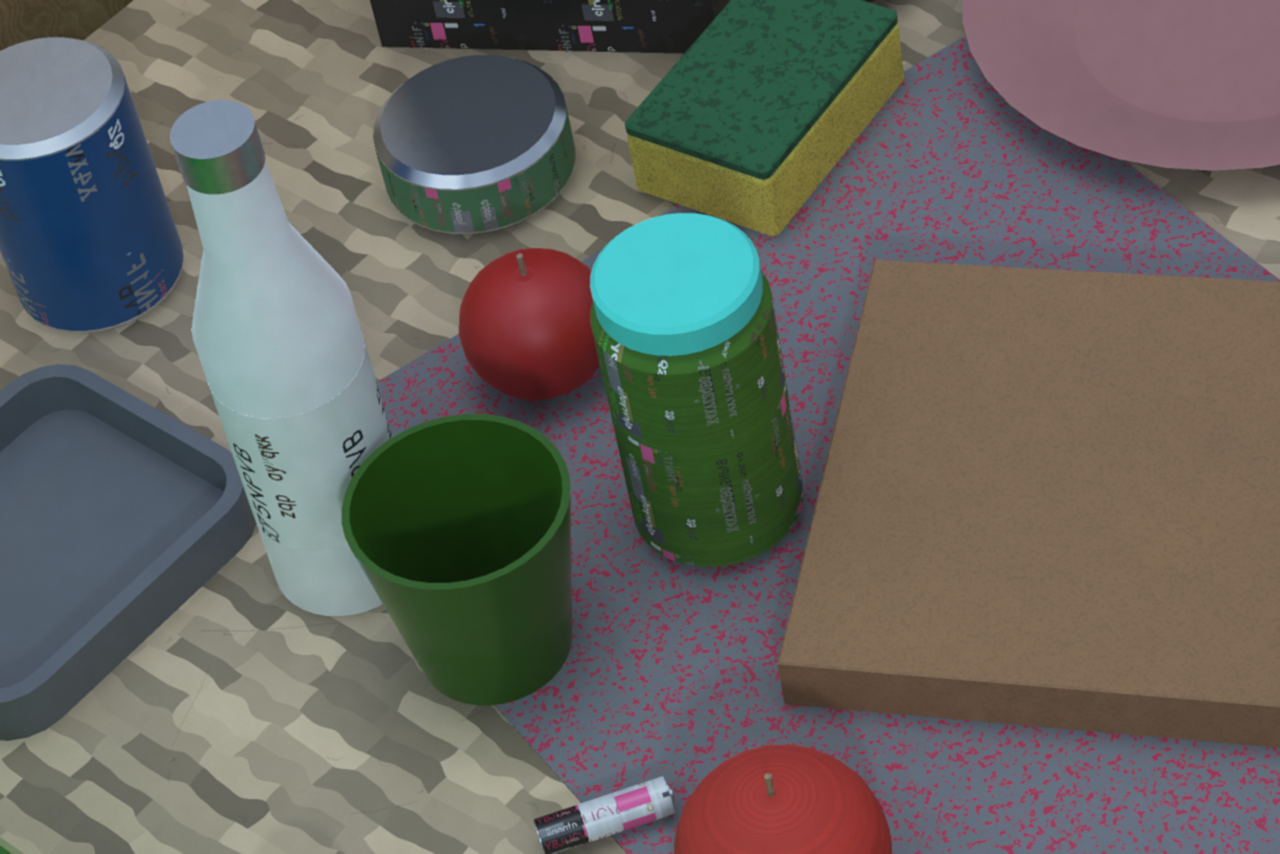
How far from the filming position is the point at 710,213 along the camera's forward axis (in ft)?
4.665

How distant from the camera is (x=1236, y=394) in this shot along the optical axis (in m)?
1.280

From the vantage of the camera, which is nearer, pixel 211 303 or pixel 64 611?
pixel 211 303

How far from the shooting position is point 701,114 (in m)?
1.410

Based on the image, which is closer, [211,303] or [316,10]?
[211,303]

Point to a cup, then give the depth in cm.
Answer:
(464, 530), 127.9 cm

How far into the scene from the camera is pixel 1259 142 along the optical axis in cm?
139.1

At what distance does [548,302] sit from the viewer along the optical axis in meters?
1.326

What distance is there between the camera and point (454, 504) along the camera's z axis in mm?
1271

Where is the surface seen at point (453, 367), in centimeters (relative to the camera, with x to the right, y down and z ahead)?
(-7.8, -2.5, 138.6)

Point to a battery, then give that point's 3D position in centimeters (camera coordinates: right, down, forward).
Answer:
[605, 816], at (-1.2, 14.1, 120.3)

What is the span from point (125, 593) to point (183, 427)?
87 mm

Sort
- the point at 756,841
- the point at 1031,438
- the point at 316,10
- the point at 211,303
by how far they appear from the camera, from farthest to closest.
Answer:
the point at 316,10 > the point at 1031,438 > the point at 211,303 > the point at 756,841

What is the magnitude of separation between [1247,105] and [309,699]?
1.564 feet

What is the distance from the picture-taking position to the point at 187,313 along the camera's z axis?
1432mm

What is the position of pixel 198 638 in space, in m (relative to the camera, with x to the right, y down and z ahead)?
(-0.173, 0.083, 1.307)

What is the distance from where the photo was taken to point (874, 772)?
1215mm

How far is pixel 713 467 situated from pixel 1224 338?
215mm

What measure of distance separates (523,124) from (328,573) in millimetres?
248
